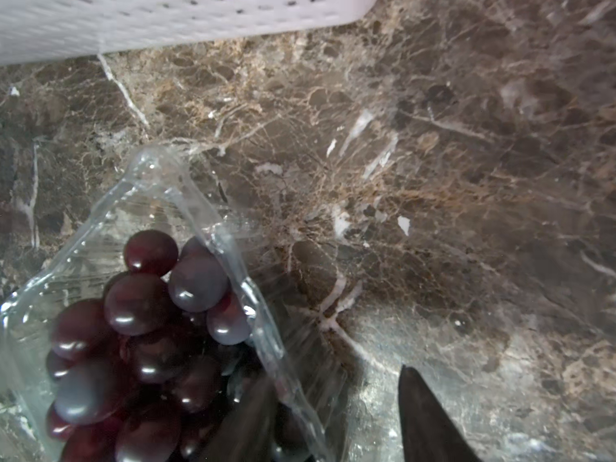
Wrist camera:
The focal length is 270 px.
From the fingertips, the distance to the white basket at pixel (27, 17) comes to seven inches.
